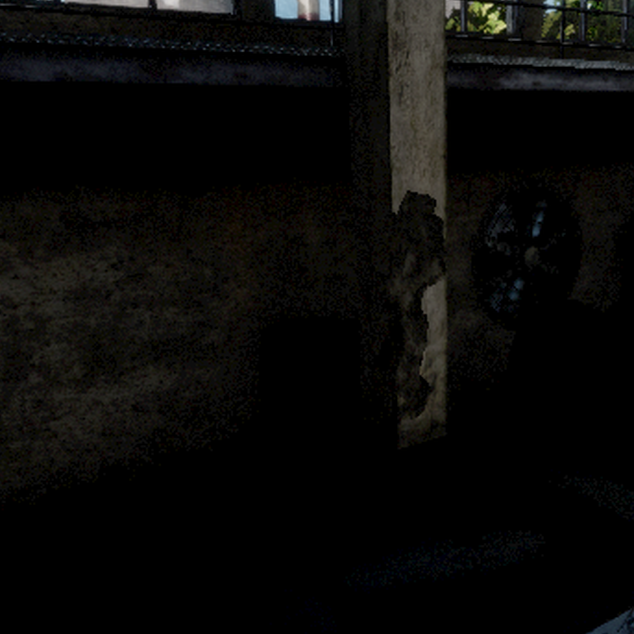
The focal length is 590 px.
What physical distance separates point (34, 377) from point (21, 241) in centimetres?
136

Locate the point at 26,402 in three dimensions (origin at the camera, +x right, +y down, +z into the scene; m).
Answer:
(-2.94, 0.86, 5.71)

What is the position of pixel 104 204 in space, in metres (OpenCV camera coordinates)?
(-2.16, -1.13, 5.87)

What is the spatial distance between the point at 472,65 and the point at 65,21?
12.1 feet

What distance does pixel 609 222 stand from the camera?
32.2 ft

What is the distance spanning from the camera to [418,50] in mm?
3931

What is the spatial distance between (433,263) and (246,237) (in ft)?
9.67

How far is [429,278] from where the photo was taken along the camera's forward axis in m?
4.28

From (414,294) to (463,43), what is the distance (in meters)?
5.05

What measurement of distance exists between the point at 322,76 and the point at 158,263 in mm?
2836

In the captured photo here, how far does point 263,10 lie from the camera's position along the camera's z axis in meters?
6.48

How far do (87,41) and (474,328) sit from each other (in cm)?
661

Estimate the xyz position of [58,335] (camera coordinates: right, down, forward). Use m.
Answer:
(-2.64, 0.19, 5.79)

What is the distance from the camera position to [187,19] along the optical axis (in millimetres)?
3665

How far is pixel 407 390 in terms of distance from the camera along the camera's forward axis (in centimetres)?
431

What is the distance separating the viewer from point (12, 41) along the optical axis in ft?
10.4

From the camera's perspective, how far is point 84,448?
6058 millimetres

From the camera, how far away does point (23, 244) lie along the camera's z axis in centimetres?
553
